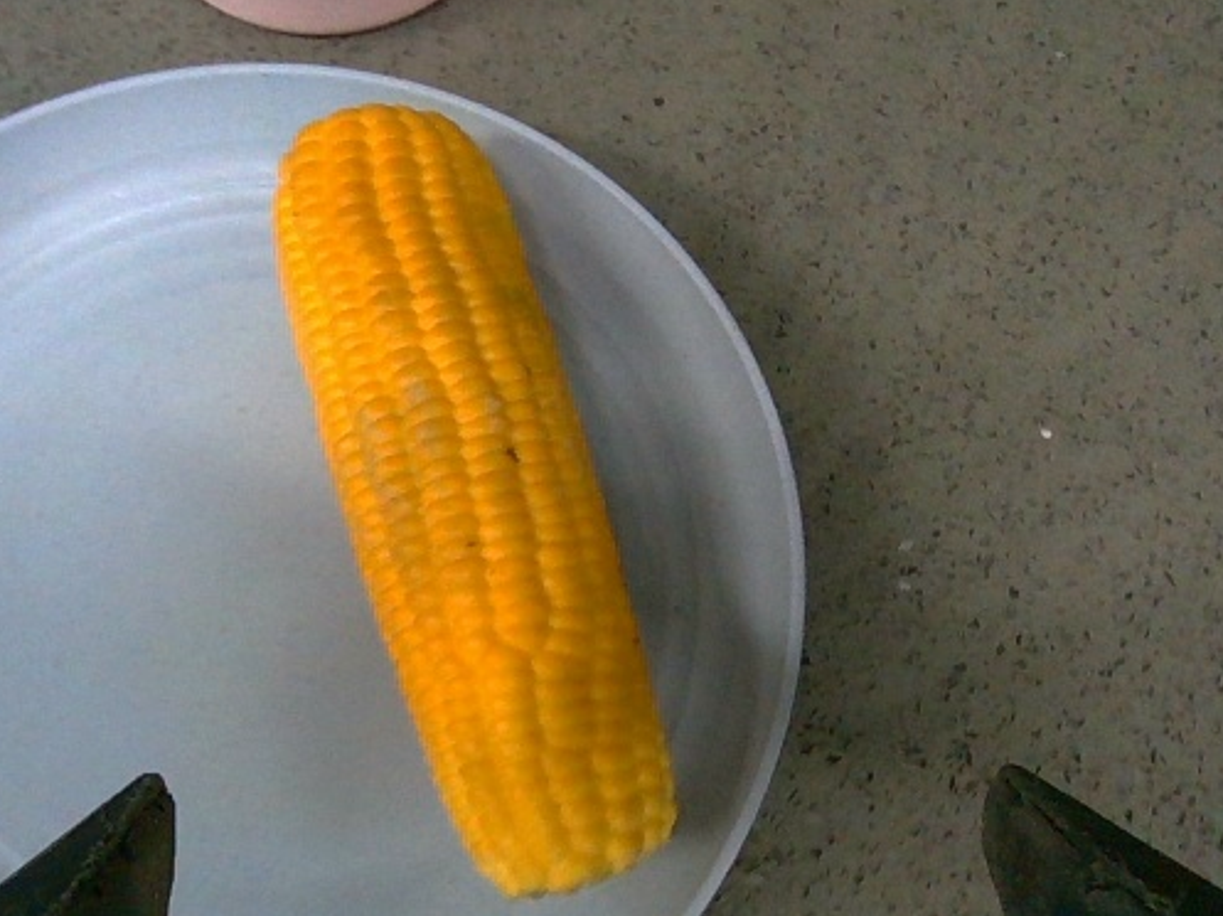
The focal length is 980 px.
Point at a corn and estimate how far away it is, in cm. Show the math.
Pixel: (468, 491)
Opposite edges: (353, 109), (588, 882)
Apparent size = √((588 − 353)² + (882 − 109)²) = 808 px
Real size ≈ 15.1 cm
Distance from the camera = focal length × real size ÷ apparent size = 980 × 15.1 ÷ 808 = 18.3 cm
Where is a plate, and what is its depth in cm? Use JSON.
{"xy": [28, 668], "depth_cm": 20.4}
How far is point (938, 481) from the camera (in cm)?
22.6
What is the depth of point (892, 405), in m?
0.232
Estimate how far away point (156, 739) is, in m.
0.199
